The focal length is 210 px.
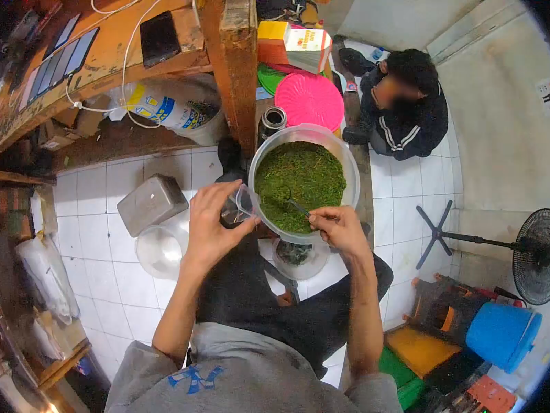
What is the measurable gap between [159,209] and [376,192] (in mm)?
1201

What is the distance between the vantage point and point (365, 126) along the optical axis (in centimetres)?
110.9

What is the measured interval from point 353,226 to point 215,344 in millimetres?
381

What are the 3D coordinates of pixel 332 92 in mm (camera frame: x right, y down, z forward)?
(213, -410, 666)

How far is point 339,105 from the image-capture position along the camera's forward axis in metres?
0.684

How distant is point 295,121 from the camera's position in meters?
0.652

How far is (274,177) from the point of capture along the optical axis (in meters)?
0.524

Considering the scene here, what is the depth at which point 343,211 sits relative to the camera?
1.262 ft

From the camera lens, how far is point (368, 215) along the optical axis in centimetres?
120.9

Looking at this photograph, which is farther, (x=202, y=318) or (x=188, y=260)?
(x=202, y=318)

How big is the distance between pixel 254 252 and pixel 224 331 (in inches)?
8.20

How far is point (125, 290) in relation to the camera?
979mm

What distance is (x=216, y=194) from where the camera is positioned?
32.2 cm

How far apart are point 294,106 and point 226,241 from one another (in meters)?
0.519

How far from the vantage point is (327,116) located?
0.672 meters

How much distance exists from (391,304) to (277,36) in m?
1.476

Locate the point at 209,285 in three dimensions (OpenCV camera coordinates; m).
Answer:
(-0.150, 0.182, 0.449)

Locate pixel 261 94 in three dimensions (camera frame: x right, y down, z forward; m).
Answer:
(-0.045, -0.398, 0.679)

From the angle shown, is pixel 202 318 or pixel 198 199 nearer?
pixel 198 199

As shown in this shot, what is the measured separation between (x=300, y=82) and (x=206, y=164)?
65.2cm
